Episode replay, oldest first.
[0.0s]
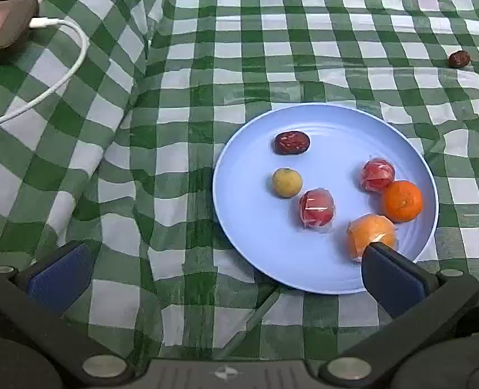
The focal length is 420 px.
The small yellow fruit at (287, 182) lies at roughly 35.2 centimetres from the camera.
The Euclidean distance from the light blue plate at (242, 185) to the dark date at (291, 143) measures 6.1 centimetres.
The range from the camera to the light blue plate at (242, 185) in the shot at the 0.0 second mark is 36.6 centimetres.
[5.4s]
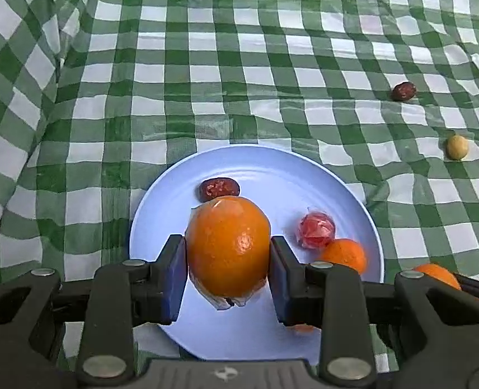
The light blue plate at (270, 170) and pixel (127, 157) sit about 12.8 centimetres from each other.
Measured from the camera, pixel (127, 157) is 36.0 centimetres away.
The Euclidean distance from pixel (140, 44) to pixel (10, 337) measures 44.5 centimetres.
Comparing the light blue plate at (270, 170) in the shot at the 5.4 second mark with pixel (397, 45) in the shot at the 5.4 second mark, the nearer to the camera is the light blue plate at (270, 170) in the shot at the 5.4 second mark.
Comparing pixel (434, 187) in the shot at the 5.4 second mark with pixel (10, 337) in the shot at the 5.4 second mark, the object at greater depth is pixel (434, 187) in the shot at the 5.4 second mark.
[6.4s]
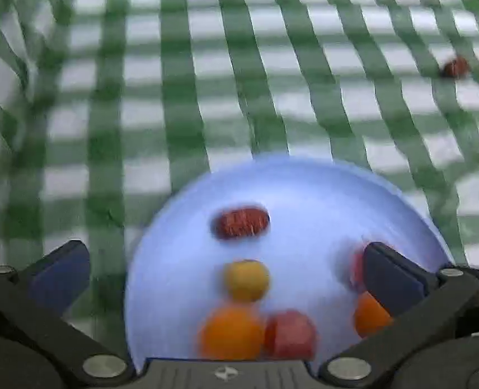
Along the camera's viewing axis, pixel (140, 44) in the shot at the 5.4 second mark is 45.4 centimetres out.
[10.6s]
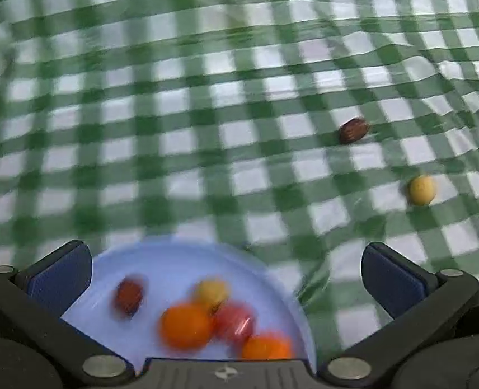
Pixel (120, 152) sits 39.7 centimetres from the camera.
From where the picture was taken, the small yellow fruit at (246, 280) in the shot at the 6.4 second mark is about 23.3 centimetres away.
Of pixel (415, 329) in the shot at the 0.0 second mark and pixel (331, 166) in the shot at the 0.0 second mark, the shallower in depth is pixel (415, 329) in the shot at the 0.0 second mark.
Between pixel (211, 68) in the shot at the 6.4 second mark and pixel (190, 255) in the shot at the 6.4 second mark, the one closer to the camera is pixel (190, 255) in the shot at the 6.4 second mark.
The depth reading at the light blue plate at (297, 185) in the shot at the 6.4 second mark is 27.5 centimetres.
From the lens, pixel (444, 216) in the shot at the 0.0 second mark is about 35.0 centimetres away.
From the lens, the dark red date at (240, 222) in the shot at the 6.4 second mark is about 25.1 centimetres away.
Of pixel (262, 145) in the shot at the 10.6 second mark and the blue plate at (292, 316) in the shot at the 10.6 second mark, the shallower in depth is the blue plate at (292, 316) in the shot at the 10.6 second mark.
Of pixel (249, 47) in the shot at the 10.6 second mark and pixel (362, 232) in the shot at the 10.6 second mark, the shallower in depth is pixel (362, 232) in the shot at the 10.6 second mark.
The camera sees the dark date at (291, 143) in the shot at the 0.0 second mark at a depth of 38.1 centimetres.
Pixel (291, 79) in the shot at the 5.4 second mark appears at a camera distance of 45.7 centimetres.
